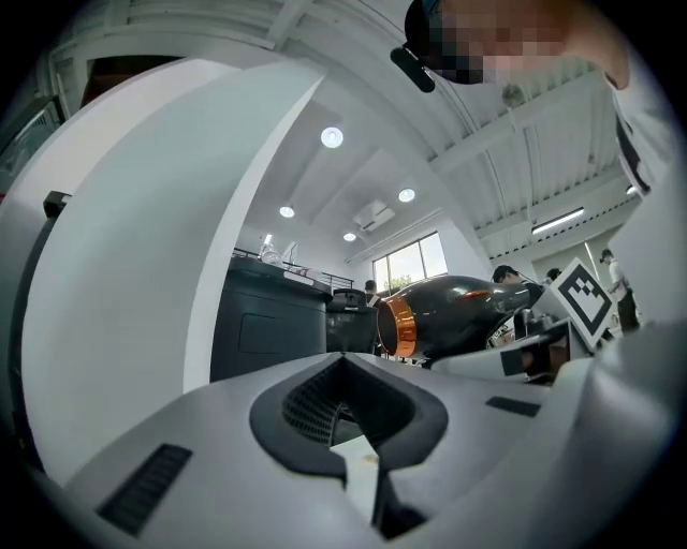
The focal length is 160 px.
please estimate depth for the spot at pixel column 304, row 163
Approximately 14.9 ft.
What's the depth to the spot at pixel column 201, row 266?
Approximately 0.4 ft.
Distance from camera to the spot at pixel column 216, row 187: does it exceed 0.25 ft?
Yes.
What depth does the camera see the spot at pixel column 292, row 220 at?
Approximately 20.9 ft.
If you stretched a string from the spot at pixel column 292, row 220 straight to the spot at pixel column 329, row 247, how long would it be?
Approximately 6.6 ft.
